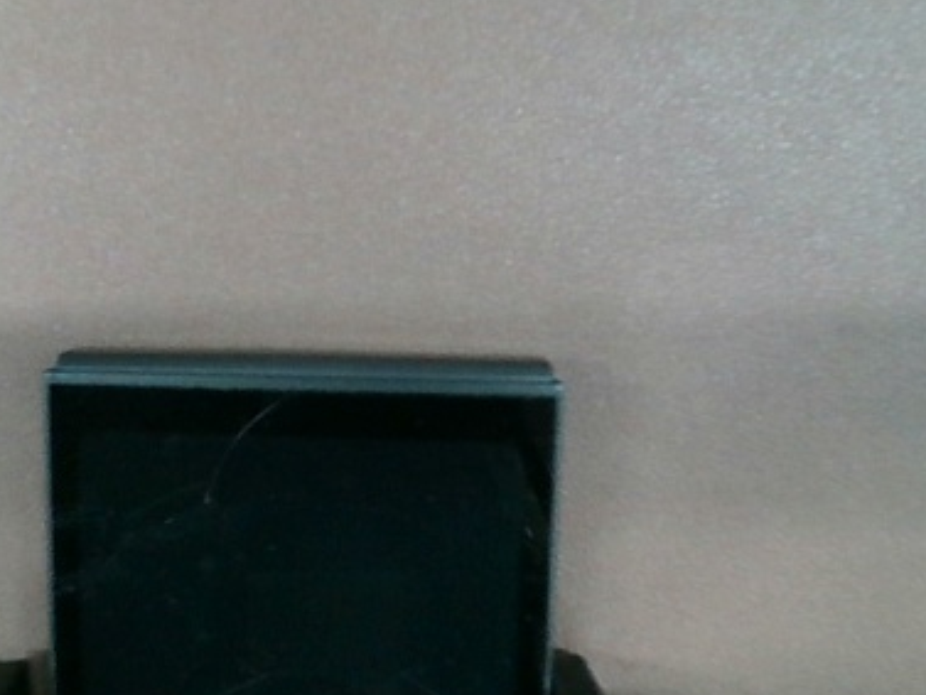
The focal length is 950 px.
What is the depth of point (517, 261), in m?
0.140
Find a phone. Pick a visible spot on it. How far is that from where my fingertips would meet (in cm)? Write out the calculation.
Where the fingertips would meet: pixel (284, 684), depth ≈ 16.4 cm
Phone: pixel (305, 543), depth ≈ 13.1 cm
Forward = object depth - fingertip depth = 13.1 - 16.4 = -3.3 cm
Right of the fingertips ≈ 0.5 cm
Down from the fingertips ≈ -3.1 cm
Total distance = √(forward² + right² + down²) = √((-3.3)² + 0.5² + (-3.1)²) = 4.6 cm
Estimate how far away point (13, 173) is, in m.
0.143
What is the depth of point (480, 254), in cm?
14.0
